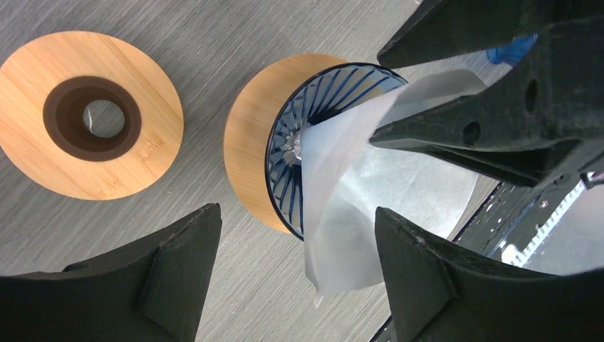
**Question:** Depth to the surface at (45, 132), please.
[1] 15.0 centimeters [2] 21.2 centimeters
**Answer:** 2

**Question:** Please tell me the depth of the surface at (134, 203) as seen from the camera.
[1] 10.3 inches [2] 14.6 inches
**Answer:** 1

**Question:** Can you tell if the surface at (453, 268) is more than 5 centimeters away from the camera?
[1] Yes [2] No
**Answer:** 1

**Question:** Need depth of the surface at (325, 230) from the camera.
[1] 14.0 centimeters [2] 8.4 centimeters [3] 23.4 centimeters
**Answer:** 1

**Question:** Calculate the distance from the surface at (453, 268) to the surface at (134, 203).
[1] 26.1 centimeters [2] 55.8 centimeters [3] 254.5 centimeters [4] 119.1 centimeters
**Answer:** 1

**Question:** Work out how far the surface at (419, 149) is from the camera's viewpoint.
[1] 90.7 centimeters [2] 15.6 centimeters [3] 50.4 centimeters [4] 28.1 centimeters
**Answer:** 2

